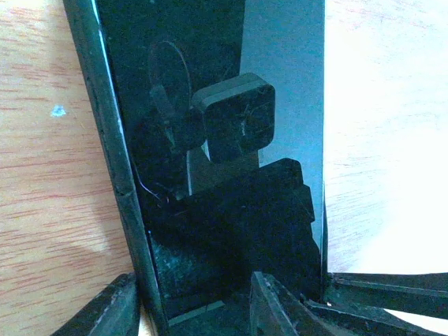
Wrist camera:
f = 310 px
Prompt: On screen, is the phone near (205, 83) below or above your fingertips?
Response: above

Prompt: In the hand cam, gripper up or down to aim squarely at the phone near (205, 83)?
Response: up

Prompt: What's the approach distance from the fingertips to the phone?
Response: 20 mm

